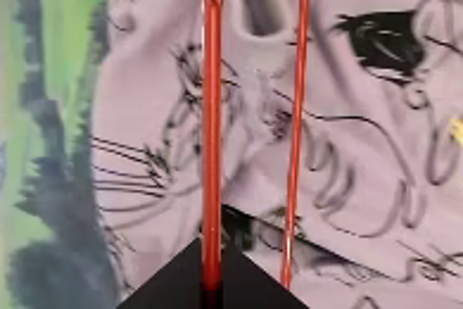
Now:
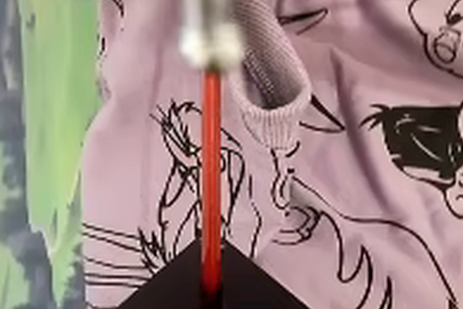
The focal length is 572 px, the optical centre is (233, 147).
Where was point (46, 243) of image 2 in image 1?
[60, 109]
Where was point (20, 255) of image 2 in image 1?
[38, 117]
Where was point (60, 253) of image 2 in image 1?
[70, 117]
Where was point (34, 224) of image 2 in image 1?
[50, 94]
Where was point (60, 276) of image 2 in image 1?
[70, 135]
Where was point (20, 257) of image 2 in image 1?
[38, 119]
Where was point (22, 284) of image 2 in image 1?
[39, 141]
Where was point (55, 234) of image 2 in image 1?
[67, 101]
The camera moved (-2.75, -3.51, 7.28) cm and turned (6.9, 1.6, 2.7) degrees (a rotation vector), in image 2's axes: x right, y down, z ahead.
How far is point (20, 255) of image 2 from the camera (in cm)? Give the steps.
Match in image 1: (38, 117)
Lens distortion: small
Corrected for the turn = (38, 117) rotated by (-6.9, -1.6, -2.7) degrees = (20, 196)
Shift in y = 196 - 255 = -59 px
Pixels from centre = 196 - 147 = 49 px
Depth = (focal length * move down - pixels from centre * move ahead) / shift = (572 * (-3.51) - 49 * 7.28) / (-59) = (-2007.72 - 356.72) / (-59) = -2364.44 / (-59) = 40.1 cm
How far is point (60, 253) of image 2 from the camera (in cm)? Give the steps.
Match in image 1: (70, 117)
Lens distortion: small
Corrected for the turn = (70, 117) rotated by (-6.9, -1.6, -2.7) degrees = (53, 194)
Shift in y = 194 - 253 = -59 px
Pixels from centre = 194 - 147 = 47 px
Depth = (focal length * move down - pixels from centre * move ahead) / shift = (572 * (-3.51) - 47 * 7.28) / (-59) = (-2007.72 - 342.16) / (-59) = -2349.88 / (-59) = 39.8 cm
